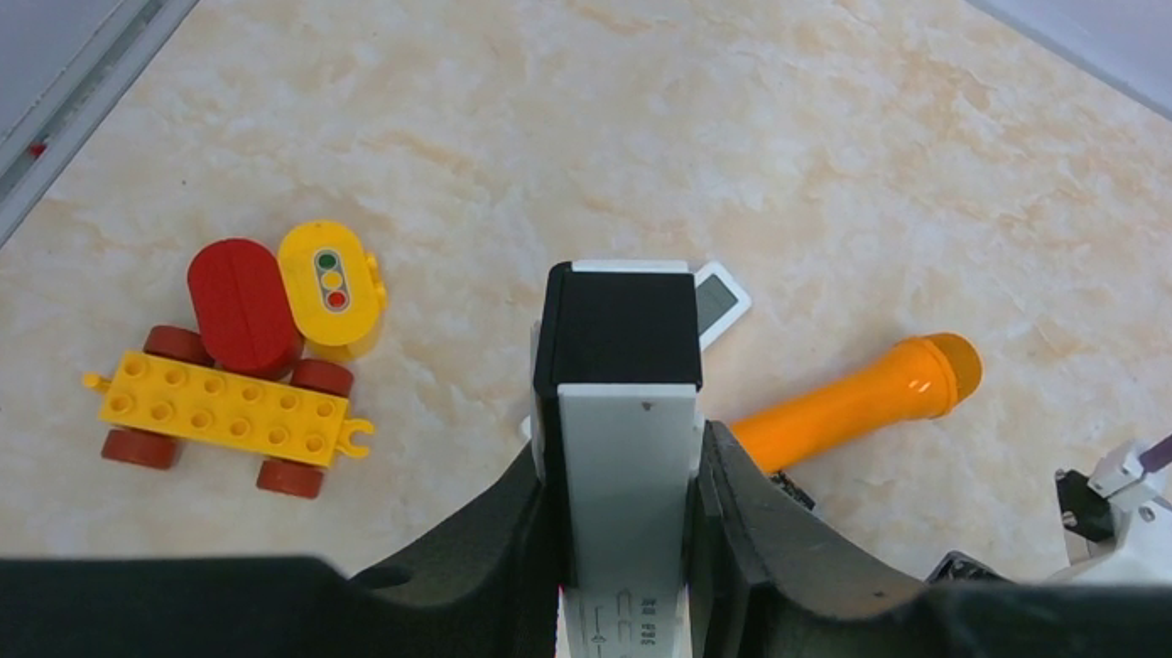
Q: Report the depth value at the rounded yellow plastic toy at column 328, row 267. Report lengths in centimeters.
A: 34.4 cm
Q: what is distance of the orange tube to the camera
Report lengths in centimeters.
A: 40.5 cm
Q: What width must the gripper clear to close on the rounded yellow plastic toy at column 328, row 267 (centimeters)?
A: 4.1 cm
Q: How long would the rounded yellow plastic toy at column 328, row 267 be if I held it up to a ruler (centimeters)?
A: 6.8 cm
